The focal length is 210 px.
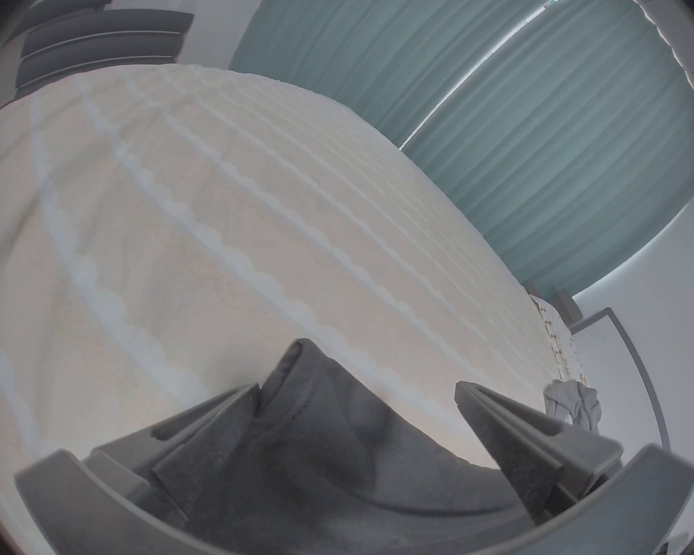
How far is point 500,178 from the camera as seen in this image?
40.18 inches

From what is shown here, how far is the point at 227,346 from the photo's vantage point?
106mm

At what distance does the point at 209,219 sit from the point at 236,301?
2.80 inches

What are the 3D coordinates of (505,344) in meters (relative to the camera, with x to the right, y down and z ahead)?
(0.318, 0.135, 0.351)

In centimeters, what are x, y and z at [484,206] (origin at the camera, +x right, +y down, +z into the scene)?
(85.9, -45.1, 115.1)

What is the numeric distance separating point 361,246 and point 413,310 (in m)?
0.092

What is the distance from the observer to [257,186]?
0.194 m

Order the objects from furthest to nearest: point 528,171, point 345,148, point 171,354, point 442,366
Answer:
point 528,171 → point 345,148 → point 442,366 → point 171,354

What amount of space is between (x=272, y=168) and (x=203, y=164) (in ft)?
0.260

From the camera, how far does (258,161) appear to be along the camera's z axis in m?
0.216

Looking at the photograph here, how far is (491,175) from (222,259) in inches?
56.36

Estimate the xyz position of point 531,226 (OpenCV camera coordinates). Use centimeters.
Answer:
(119.2, -34.2, 107.8)

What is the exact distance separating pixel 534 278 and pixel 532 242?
323mm

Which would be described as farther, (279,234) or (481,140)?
(481,140)

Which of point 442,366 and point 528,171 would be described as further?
point 528,171

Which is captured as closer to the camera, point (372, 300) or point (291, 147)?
point (372, 300)

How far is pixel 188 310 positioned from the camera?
4.08 inches

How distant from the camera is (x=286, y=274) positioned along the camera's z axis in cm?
15.7

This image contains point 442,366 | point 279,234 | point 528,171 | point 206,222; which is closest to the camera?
point 206,222

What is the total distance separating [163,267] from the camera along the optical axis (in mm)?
105

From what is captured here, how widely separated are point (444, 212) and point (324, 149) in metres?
0.469

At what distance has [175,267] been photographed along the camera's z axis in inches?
4.35

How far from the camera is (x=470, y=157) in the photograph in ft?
3.391
